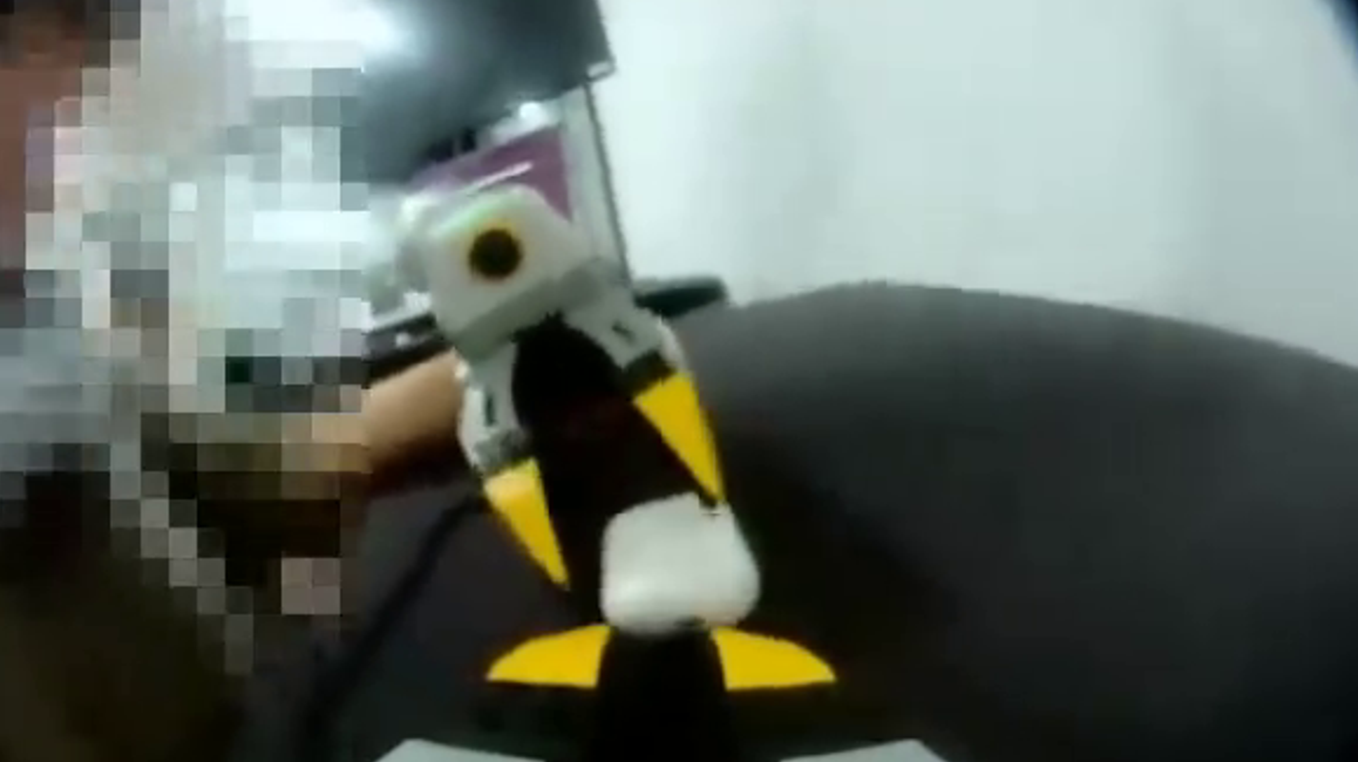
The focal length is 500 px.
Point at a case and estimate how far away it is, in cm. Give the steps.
Location: (671, 568)
Edges: (602, 570), (751, 556)
Span in pixels = √((751 - 602)² + (570 - 556)²) = 150 px
Physical span ≈ 4.2 cm
Distance = focal length × physical span / span in pixels = 500 × 4.2 / 150 = 14.0 cm
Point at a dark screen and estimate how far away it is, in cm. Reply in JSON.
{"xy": [484, 15], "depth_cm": 57.5}
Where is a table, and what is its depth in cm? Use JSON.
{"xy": [1037, 545], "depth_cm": 12.1}
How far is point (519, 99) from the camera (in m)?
0.640
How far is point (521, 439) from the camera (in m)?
0.182
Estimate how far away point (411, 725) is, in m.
0.106
